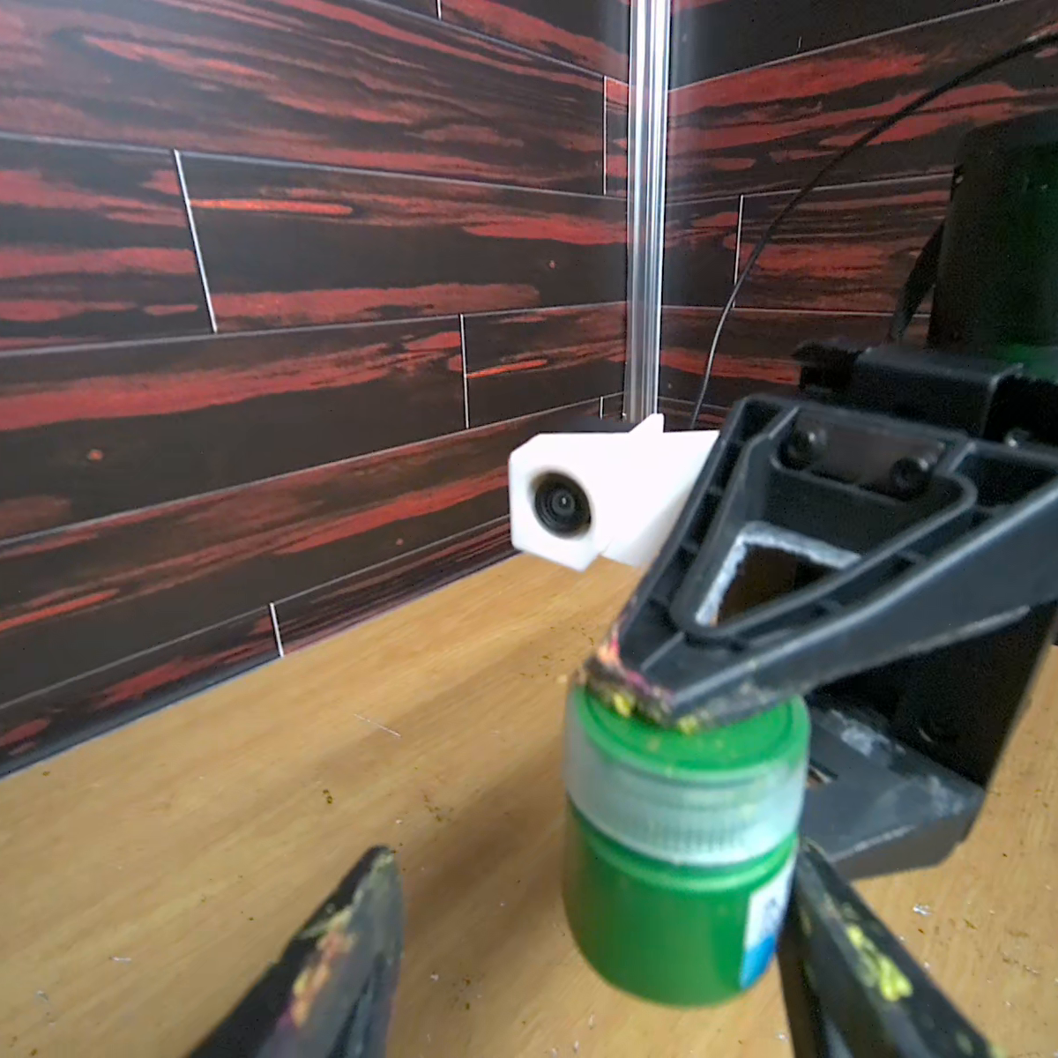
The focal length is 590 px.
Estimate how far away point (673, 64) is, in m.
0.68
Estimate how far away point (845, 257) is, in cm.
61.0
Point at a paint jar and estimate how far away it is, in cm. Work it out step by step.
Position in the image: (672, 897)
Opposite edges: (674, 1006), (687, 731)
Apparent size = √((687 − 674)² + (1006 − 731)²) = 275 px
True size ≈ 3.8 cm
Distance from the camera = focal length × true size ÷ apparent size = 590 × 3.8 ÷ 275 = 8.2 cm
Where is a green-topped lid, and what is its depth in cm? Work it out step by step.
Position in the image: (681, 759)
Opposite edges: (564, 772), (804, 785)
Apparent size = √((804 − 564)² + (785 − 772)²) = 240 px
True size ≈ 3.3 cm
Distance from the camera = focal length × true size ÷ apparent size = 590 × 3.3 ÷ 240 = 8.1 cm
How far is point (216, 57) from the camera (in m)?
0.39
